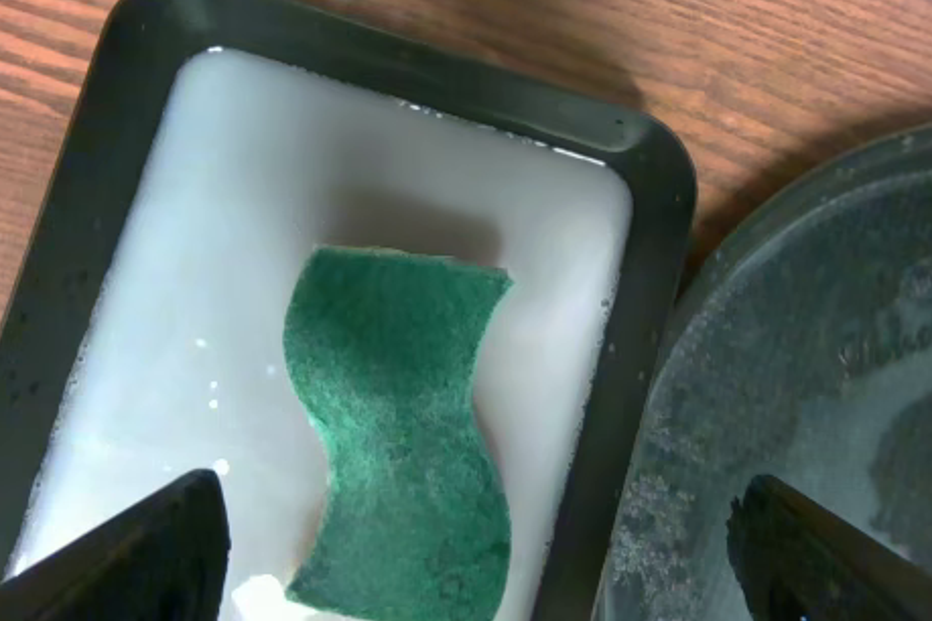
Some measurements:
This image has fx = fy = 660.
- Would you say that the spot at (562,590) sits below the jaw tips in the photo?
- yes
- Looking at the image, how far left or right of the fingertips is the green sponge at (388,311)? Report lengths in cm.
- 2.8 cm to the left
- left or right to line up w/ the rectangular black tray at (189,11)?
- left
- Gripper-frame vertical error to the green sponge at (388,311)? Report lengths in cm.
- 2.8 cm down
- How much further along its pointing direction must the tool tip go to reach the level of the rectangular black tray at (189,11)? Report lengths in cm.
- 15.3 cm
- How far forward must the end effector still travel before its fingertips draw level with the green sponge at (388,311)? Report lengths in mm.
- 107 mm
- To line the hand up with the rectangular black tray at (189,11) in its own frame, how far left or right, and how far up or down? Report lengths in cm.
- 9.3 cm to the left and 5.6 cm up
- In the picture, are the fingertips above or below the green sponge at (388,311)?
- below
